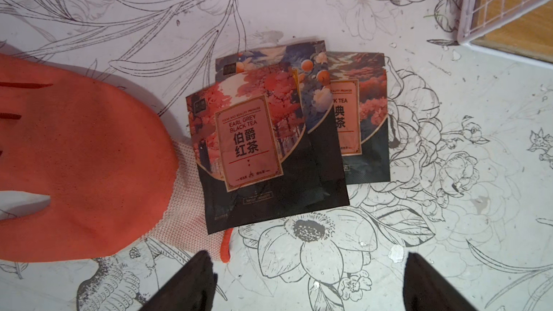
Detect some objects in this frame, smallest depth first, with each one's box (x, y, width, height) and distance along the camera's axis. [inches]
black tea packet: [187, 63, 145, 170], 6.0 in
black tea packet: [327, 52, 64, 132], 6.9 in

